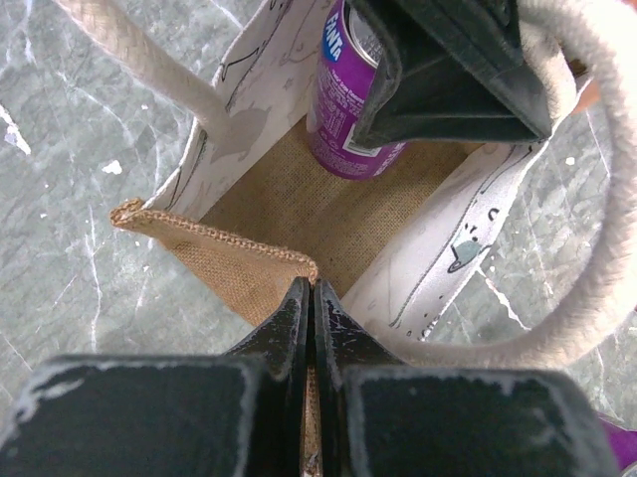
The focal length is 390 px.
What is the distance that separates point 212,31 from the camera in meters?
0.311

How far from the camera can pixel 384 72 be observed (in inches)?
4.68

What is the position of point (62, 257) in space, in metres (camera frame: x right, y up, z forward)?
(-0.192, -0.013, 0.290)

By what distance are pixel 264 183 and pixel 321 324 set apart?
21.2 cm

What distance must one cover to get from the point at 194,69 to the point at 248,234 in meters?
0.140

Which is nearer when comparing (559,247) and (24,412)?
(24,412)

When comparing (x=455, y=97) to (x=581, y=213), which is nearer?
(x=455, y=97)

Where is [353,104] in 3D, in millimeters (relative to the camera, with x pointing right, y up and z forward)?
(16, 60, 171)

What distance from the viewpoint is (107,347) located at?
0.937 ft

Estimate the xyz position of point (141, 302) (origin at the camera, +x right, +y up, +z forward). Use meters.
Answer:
(-0.131, -0.046, 0.290)

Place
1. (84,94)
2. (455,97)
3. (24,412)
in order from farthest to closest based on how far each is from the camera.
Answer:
(84,94) → (455,97) → (24,412)

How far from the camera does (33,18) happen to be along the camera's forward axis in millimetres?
305

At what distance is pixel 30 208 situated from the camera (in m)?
0.292

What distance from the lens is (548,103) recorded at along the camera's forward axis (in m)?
0.135

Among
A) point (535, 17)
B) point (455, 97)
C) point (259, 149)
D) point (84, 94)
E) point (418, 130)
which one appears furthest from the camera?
point (84, 94)

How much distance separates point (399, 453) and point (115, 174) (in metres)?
0.318

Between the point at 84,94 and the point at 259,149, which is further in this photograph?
the point at 84,94

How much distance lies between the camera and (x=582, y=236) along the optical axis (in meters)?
0.308

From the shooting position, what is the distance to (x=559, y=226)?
308mm

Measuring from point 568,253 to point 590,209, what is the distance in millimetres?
42

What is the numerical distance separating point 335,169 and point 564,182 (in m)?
0.197

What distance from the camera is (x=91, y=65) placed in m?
0.304

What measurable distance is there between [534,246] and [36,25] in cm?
43.1
